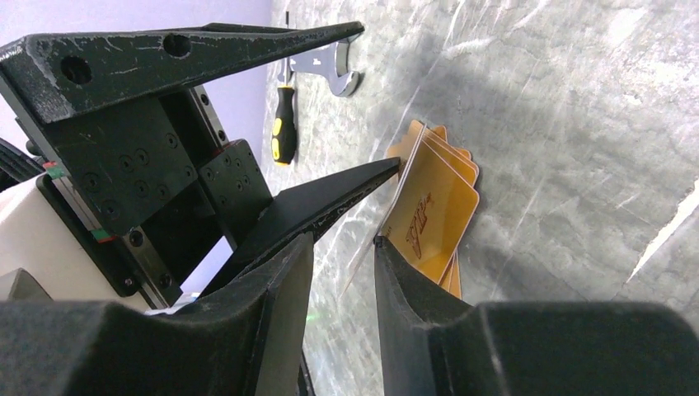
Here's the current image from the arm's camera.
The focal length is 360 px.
### What is the depth value of the spot at pixel (x=477, y=162) (meters)?
0.145

### Now find how far the spot at pixel (x=16, y=200) is from the spot at pixel (x=399, y=293). [meters]
0.122

### Which sits in front relative to the camera, the spot at pixel (x=486, y=130) or the spot at pixel (x=32, y=209)?
spot at pixel (x=32, y=209)

### which one closer to camera, the spot at pixel (x=300, y=149) or the spot at pixel (x=399, y=293)?
spot at pixel (x=399, y=293)

